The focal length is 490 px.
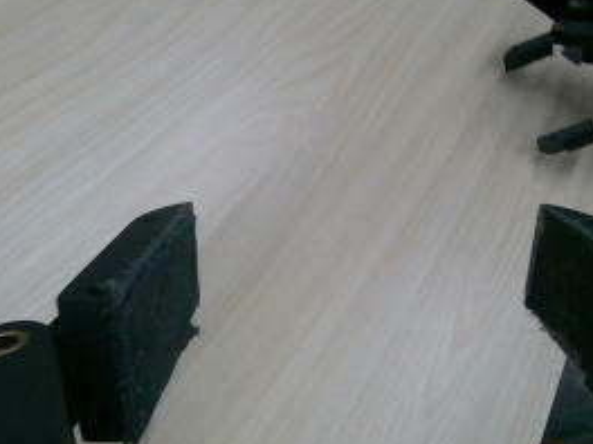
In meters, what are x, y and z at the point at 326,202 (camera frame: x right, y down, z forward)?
(0.020, -0.012, 0.309)

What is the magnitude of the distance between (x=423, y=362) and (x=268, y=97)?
0.645 ft

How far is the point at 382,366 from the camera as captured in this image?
0.900 feet

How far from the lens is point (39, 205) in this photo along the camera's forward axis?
26.2 centimetres

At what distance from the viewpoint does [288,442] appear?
0.247 meters

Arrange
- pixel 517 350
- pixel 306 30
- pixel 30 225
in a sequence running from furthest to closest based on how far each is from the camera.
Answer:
pixel 306 30, pixel 517 350, pixel 30 225

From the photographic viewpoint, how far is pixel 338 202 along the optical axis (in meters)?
0.311

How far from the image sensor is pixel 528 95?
0.406 metres

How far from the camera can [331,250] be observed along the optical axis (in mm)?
296

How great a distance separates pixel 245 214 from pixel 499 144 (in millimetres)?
214

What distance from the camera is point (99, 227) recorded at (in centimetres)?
26.6

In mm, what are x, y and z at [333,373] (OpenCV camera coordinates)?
(20, 82, 266)

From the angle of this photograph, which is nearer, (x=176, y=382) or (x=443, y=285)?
(x=176, y=382)

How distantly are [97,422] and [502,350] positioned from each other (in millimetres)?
279

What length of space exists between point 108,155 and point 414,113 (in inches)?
8.51

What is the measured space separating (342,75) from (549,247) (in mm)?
292

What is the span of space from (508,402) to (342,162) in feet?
0.589

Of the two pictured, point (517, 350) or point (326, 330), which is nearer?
point (326, 330)

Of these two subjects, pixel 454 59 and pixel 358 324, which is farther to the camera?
pixel 454 59

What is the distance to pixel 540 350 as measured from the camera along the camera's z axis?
0.305m

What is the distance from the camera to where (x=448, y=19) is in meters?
0.420

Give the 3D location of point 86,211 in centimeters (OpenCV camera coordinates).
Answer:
(-11.2, -0.6, 26.8)

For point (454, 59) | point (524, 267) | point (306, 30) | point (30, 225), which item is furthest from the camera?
point (454, 59)
